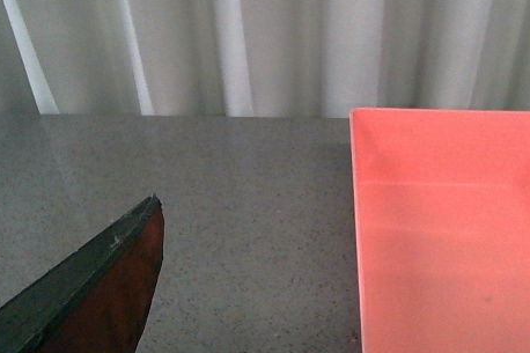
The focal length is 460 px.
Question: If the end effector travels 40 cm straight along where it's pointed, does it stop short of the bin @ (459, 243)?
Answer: No

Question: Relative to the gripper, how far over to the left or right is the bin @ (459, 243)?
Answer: Right: 15.2 cm

